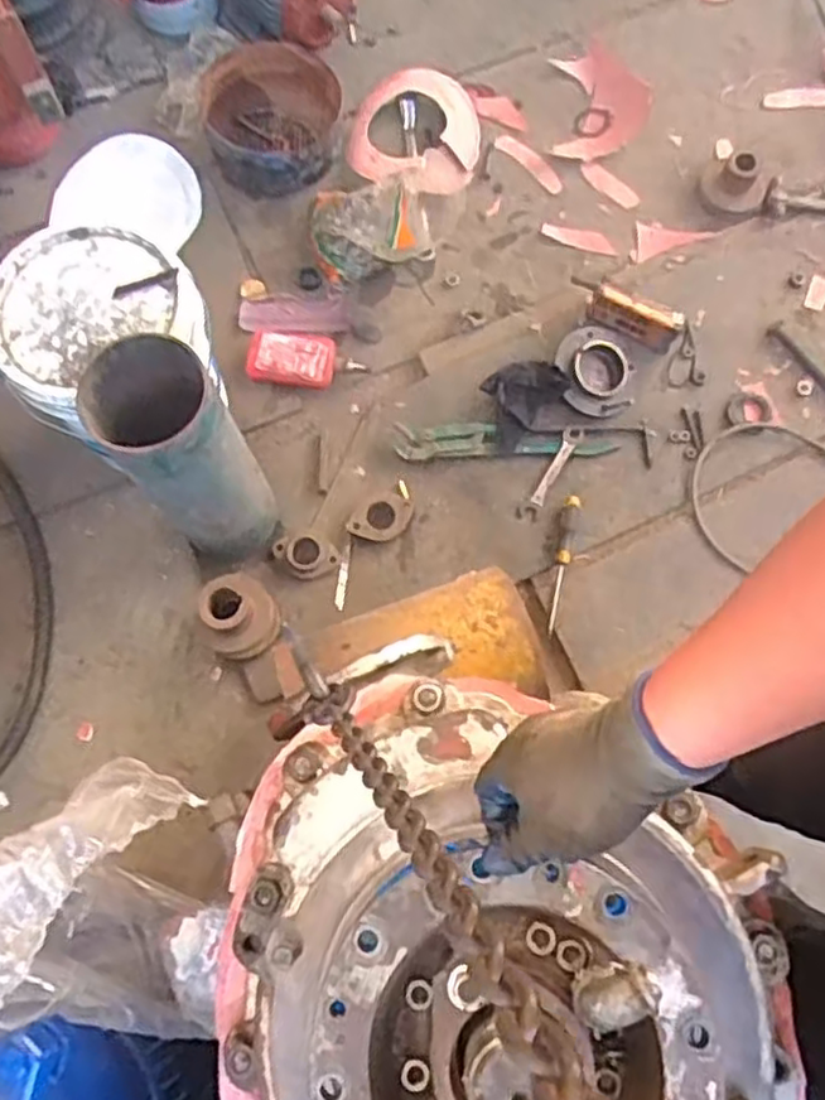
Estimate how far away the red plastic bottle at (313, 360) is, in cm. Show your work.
Endpoints: (245, 357), (366, 367)
Physical span ≈ 20.8 cm
Span in pixels = √((366 − 245)² + (367 − 357)²) = 121 px
Focal length ≈ 840 px
Depth = focal length × physical span / span in pixels = 840 × 20.8 / 121 = 144.4 cm
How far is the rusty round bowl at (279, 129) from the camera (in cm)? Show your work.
Endpoints: (270, 41), (270, 198)
Physical span ≈ 28.7 cm
Span in pixels = 198 − 41 = 157 px
Depth = focal length × physical span / span in pixels = 840 × 28.7 / 157 = 153.6 cm
